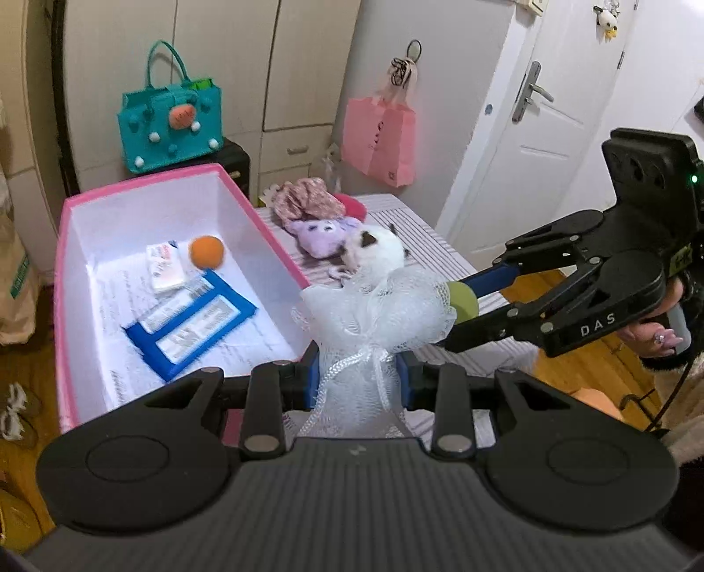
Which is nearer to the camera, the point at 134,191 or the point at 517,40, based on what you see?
the point at 134,191

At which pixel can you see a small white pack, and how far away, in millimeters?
(166, 267), 330 millimeters

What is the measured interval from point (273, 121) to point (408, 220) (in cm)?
81.7

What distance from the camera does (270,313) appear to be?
334 mm

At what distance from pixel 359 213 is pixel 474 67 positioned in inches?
24.73

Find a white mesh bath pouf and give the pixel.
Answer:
[379, 313]

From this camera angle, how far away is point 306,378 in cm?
10.2

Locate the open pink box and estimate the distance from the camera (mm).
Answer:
(256, 223), 301 mm

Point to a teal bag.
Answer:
(170, 126)

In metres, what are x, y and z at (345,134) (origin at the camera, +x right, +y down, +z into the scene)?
(-0.035, -0.503, 1.134)

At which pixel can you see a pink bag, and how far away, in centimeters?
[381, 137], 102.6 centimeters

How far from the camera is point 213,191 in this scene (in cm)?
37.4

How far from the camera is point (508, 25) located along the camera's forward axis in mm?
605

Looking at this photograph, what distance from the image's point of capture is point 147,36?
23.47 inches

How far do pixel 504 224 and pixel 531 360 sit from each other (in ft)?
3.374

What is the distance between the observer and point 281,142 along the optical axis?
119.3 centimetres

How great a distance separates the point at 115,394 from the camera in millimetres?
225

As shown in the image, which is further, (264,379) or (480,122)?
(480,122)

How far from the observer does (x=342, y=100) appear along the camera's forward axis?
1.218m

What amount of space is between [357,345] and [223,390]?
0.051 metres

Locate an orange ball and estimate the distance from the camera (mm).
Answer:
(206,252), 358 mm

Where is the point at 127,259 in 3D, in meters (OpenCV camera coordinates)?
(-0.287, -0.015, 0.342)

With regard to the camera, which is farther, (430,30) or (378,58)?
(378,58)
